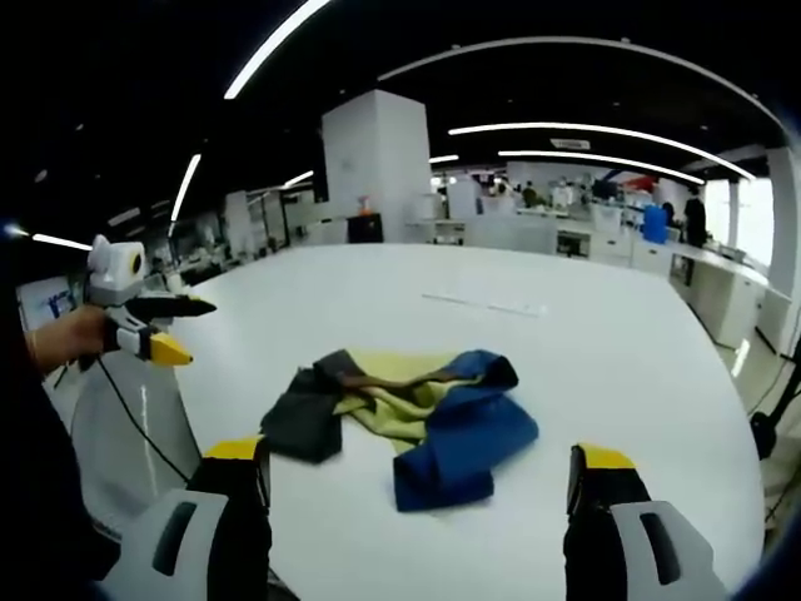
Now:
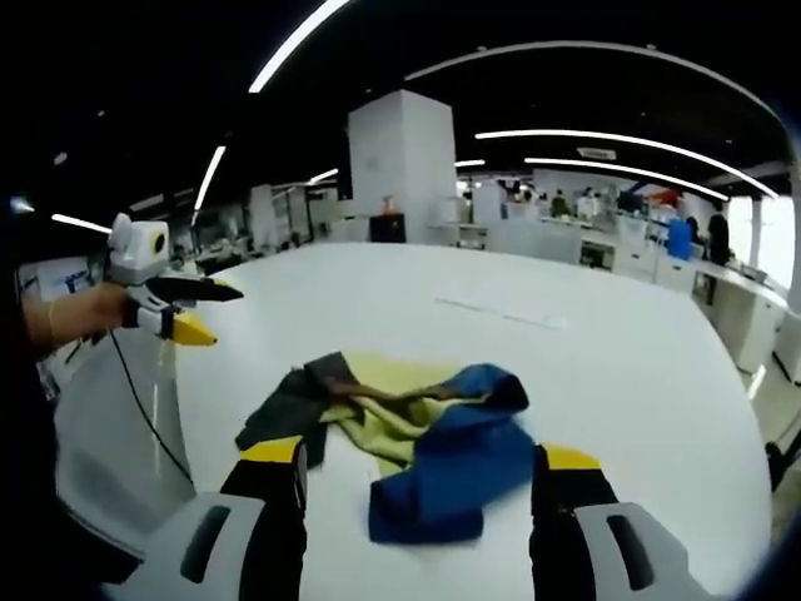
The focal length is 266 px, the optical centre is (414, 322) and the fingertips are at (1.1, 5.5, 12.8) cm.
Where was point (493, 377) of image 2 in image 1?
[486, 361]
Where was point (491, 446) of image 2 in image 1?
[489, 418]
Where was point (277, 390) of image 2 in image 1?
[288, 389]
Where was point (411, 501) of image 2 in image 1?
[430, 470]
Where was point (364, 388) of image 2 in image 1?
[373, 379]
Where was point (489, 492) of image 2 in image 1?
[494, 456]
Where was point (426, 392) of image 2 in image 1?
[429, 377]
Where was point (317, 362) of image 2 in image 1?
[325, 360]
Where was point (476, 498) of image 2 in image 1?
[483, 462]
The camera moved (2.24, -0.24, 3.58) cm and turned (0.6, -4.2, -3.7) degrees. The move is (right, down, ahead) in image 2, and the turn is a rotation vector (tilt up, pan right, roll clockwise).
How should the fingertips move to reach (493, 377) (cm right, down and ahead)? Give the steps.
In image 1: (486, 361)
Lens distortion: too large to triangulate
Depth by eye ≈ 26.3 cm
Right of the camera ≈ 8.2 cm
Down from the camera ≈ 5.8 cm
From the fingertips = (right, down, depth) − fingertips = (8.2, 5.8, 26.3) − (1.1, 5.5, 12.8) = (7.1, 0.3, 13.5) cm
If I closed now, would that point be between the fingertips? no
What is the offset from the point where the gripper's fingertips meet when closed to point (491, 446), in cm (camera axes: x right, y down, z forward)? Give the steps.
In image 1: (489, 418)
Lens distortion: too large to triangulate
Depth by eye ≈ 21.2 cm
Right of the camera ≈ 6.8 cm
Down from the camera ≈ 11.1 cm
From the fingertips = (right, down, depth) − fingertips = (6.8, 11.1, 21.2) − (1.1, 5.5, 12.8) = (5.7, 5.6, 8.4) cm
If I closed now, would that point be between the fingertips? no
